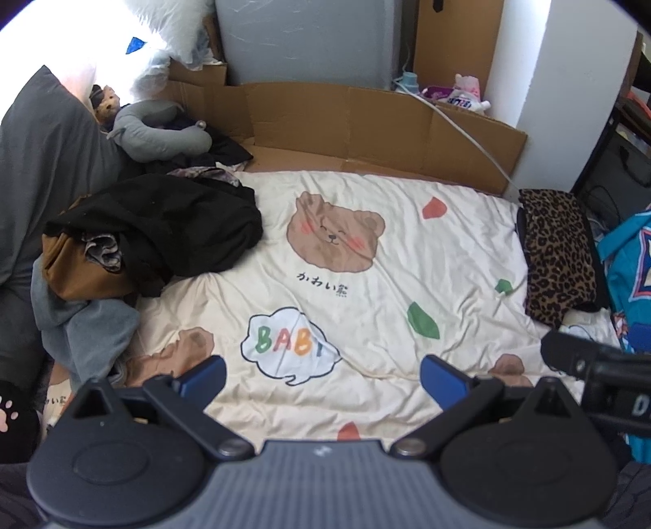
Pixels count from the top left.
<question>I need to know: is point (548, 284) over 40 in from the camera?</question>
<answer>No</answer>
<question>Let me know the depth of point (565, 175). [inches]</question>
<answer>The depth is 22.2 in.</answer>
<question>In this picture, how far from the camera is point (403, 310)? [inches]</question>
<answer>Maybe 20.8 in.</answer>
